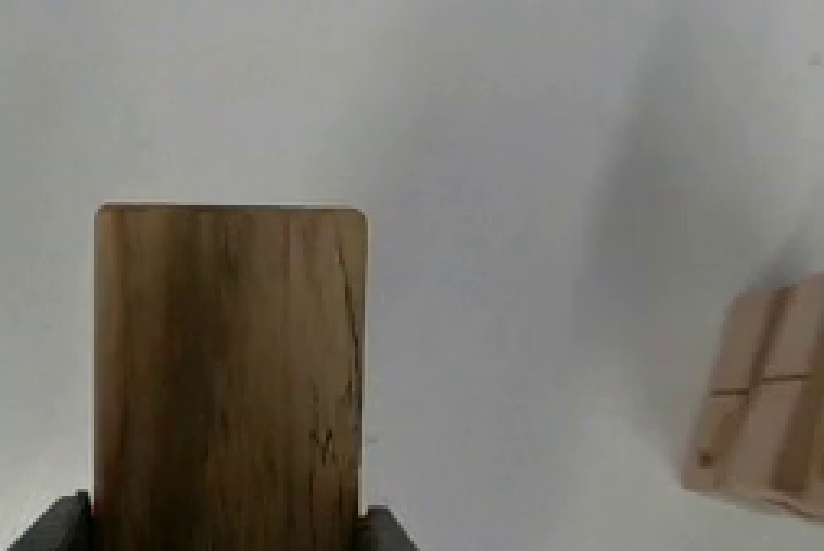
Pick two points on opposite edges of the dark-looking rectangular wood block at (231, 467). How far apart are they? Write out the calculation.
Actual size ≈ 2.8 cm
Edge pixels: (96, 467), (356, 467)
Size in the image = 356 − 96 = 260 px
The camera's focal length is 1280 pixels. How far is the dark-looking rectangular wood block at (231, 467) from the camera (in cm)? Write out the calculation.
Distance = focal length × actual size ÷ size in the image = 1280 × 2.8 ÷ 260 = 13.8 cm
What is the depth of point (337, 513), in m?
0.141
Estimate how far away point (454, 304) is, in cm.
38.9
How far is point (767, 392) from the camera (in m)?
0.338
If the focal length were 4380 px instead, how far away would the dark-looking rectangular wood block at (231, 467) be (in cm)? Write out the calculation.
Distance = focal length × actual size ÷ size in the image = 4380 × 2.8 ÷ 260 = 47.2 cm
